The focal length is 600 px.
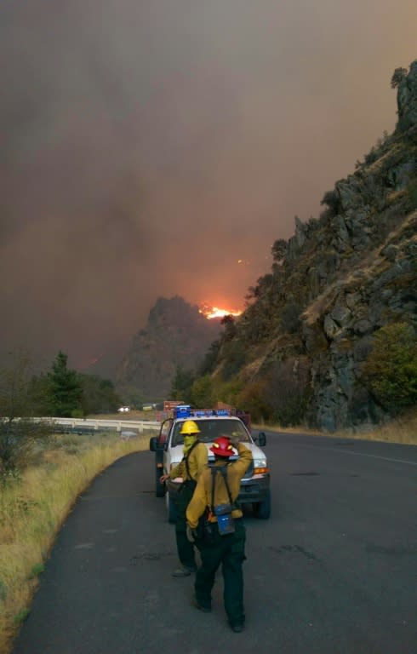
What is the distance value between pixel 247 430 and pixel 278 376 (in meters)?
37.4

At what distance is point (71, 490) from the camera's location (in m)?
12.9

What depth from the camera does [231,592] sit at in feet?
16.5

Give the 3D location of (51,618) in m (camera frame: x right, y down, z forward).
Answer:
(-1.41, 2.61, 5.34)

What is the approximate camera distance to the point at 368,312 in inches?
1441

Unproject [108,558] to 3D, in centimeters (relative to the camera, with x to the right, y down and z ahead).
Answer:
(-127, 293, 755)

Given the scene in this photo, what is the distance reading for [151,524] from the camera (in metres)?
9.70

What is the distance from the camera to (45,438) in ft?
72.1

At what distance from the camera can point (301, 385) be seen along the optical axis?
45.7m

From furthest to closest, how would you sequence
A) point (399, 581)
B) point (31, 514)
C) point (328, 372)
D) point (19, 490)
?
1. point (328, 372)
2. point (19, 490)
3. point (31, 514)
4. point (399, 581)

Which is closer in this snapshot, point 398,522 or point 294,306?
point 398,522

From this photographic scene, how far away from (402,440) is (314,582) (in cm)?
2062

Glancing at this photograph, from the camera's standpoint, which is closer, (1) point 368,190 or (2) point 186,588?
(2) point 186,588

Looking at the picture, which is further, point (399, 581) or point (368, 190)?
point (368, 190)

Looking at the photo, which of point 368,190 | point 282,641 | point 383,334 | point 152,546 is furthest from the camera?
point 368,190

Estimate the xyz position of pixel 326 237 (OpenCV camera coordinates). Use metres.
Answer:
(12.50, -9.52, 63.19)

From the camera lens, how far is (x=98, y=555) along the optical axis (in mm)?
7684

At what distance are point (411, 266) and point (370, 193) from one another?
67.8 feet

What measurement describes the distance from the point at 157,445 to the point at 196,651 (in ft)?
22.9

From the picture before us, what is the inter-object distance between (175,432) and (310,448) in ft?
47.3

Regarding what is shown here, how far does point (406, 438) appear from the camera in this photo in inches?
990

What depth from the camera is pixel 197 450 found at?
6.62m

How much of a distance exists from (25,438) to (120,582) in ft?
48.9
